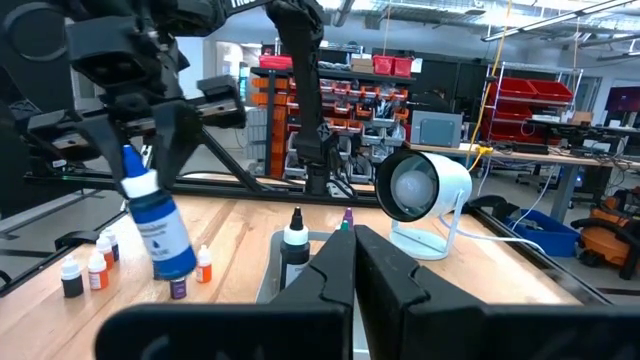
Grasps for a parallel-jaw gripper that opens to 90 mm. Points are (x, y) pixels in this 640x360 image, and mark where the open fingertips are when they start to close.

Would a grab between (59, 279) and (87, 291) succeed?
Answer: Yes

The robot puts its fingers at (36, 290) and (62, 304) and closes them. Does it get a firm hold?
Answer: No

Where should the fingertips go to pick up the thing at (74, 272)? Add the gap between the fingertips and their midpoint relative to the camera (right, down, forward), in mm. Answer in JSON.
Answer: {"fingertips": [[59, 279], [88, 291]], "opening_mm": 49, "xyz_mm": [-288, 121, 374]}

